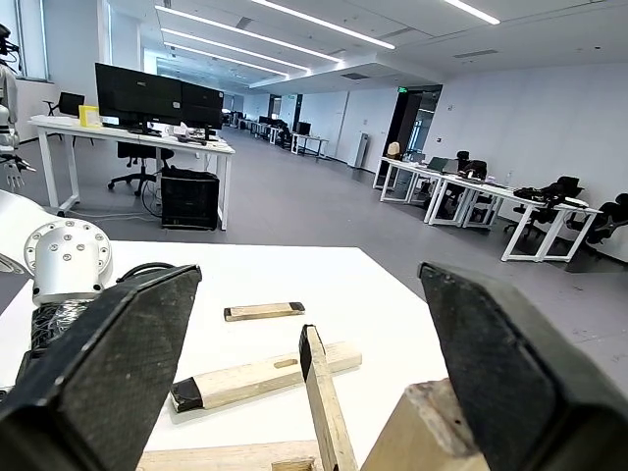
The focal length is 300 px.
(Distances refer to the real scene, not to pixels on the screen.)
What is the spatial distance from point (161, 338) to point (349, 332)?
390mm

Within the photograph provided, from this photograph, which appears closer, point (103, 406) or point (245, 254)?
point (103, 406)

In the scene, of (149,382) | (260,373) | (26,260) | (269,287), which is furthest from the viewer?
(269,287)

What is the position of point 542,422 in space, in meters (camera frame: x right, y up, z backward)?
(0.038, -0.028, -0.049)

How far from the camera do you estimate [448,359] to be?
0.08m

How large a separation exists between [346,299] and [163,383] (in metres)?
0.46

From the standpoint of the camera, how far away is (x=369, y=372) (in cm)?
37.3

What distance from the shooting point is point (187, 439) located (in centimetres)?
26.7

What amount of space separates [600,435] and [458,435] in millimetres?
33

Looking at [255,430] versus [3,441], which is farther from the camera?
[255,430]

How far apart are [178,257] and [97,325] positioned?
1.843ft

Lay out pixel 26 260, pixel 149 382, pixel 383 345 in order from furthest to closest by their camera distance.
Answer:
pixel 383 345
pixel 26 260
pixel 149 382

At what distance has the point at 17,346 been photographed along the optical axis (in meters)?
0.33

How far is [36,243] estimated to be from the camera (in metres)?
0.24

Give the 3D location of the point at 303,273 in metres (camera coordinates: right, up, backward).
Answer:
(-0.012, -0.036, -0.585)

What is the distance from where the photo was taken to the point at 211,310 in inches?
17.61

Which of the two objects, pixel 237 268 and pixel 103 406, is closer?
pixel 103 406

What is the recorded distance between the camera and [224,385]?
30.7 centimetres

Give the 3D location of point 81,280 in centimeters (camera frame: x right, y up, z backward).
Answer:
(-18.3, -2.0, -24.1)

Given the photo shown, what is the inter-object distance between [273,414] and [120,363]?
0.27 metres

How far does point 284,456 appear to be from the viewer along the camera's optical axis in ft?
0.79

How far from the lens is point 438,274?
3.38 inches

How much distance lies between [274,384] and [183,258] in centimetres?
34.6
